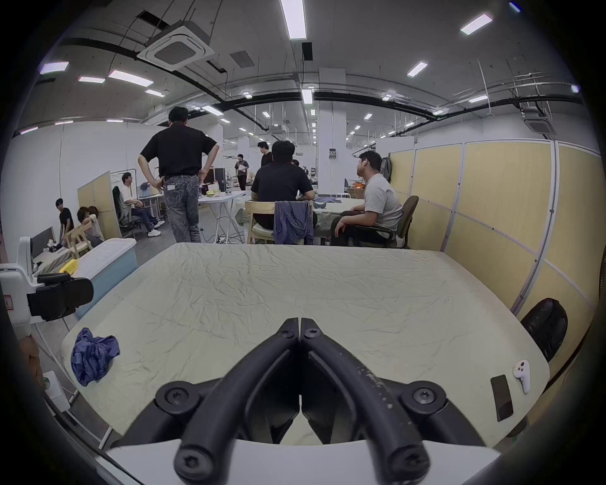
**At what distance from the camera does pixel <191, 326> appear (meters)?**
approximately 0.493 meters

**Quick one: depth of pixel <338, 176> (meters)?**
approximately 6.228 meters

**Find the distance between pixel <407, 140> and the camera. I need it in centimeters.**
approximately 260.0 centimeters

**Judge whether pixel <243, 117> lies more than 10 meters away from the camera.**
no

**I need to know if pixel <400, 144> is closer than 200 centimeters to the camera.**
no

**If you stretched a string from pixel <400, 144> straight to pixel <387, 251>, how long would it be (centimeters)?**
approximately 283.6 centimeters

